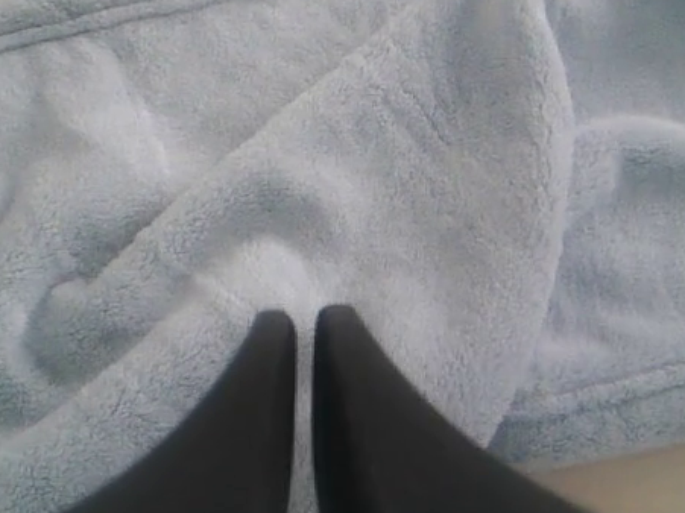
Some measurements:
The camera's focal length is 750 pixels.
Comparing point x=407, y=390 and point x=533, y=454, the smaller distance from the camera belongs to point x=407, y=390.
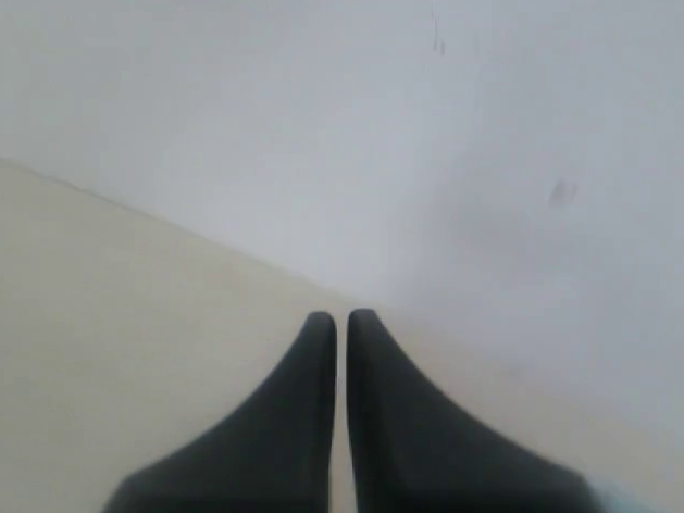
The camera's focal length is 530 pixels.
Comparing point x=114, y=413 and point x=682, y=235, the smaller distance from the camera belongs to point x=114, y=413.
